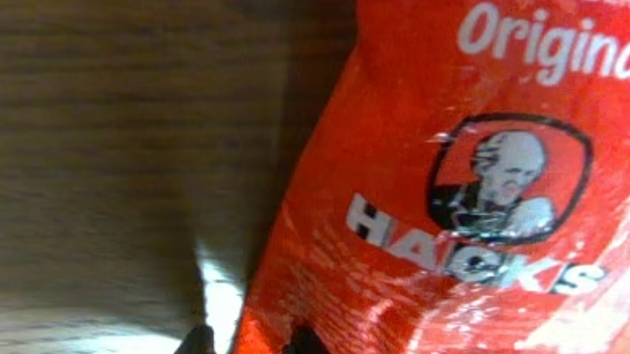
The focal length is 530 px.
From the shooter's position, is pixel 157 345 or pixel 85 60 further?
pixel 157 345

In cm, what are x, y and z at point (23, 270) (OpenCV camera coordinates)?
(-5.0, 1.6, 8.4)

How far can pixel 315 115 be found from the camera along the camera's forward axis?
90mm

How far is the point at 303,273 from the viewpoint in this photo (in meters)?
0.091

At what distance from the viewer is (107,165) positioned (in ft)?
0.271

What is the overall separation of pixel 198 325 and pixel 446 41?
0.201 ft

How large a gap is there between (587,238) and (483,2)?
4.2 centimetres

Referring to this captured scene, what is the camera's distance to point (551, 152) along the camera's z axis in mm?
79

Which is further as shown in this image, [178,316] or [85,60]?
[178,316]

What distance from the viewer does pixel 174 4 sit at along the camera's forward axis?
0.252 feet

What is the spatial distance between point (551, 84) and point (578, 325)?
51 mm

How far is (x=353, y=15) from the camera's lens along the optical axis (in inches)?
3.38

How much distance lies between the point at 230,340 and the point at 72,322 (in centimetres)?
3.0

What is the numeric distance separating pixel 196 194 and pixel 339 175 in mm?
25

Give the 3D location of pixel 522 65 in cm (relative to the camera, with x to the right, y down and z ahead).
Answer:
(2.7, -1.5, 7.4)

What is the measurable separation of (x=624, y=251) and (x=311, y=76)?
6.0cm

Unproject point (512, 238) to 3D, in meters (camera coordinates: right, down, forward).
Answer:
(0.029, 0.009, 0.084)

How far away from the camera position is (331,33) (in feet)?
0.282

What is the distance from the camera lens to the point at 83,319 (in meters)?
0.091

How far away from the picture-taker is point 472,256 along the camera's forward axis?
8.4cm
